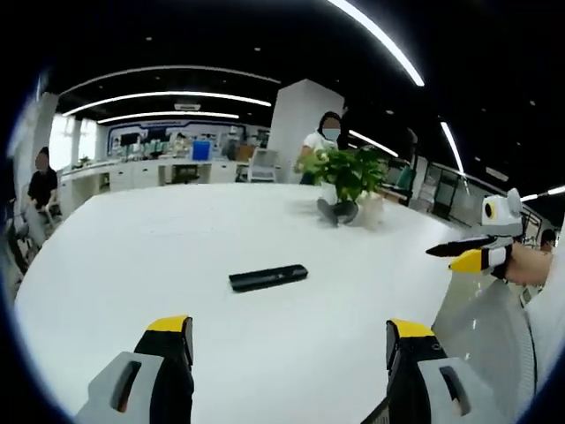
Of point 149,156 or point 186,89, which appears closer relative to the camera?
point 186,89

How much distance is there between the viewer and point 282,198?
901mm

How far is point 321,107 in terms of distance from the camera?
2.67 m

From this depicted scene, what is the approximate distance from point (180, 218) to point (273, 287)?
0.40 m

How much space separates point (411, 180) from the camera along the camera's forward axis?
1.47 meters

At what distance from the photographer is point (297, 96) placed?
261.2 cm

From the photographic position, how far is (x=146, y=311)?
196 mm

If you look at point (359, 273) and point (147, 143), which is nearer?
point (359, 273)

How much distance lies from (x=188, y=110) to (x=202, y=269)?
5827 millimetres

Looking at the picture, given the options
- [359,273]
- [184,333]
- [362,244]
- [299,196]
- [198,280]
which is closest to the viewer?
[184,333]

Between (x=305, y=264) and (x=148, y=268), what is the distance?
1.094 ft

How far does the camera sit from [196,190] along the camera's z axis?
0.83 m

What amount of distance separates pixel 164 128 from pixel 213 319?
5.33m

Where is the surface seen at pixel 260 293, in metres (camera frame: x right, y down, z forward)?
(-0.054, 0.112, 0.297)

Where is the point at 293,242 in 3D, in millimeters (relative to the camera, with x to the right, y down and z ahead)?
(2, 40, 491)

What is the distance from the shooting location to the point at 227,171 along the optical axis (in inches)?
95.93

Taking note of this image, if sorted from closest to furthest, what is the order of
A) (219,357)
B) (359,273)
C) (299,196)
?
(219,357), (359,273), (299,196)

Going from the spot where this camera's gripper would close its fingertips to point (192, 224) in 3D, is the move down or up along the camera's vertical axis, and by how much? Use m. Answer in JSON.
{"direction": "up", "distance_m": 0.058}

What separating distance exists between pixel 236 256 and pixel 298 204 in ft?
1.66

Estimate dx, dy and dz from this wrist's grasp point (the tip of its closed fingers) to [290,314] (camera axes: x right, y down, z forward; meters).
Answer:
(-0.002, 0.083, 0.142)

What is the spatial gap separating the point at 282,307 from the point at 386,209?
105.0 centimetres

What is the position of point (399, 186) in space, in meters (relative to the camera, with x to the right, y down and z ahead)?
(1.009, -0.382, 1.531)

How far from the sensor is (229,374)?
6.09 inches

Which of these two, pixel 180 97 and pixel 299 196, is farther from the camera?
pixel 180 97

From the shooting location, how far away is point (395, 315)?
0.902ft

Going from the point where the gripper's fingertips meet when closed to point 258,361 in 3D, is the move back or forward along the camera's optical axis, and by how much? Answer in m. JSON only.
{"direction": "forward", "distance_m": 0.057}

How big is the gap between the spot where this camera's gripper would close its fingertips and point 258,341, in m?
0.14
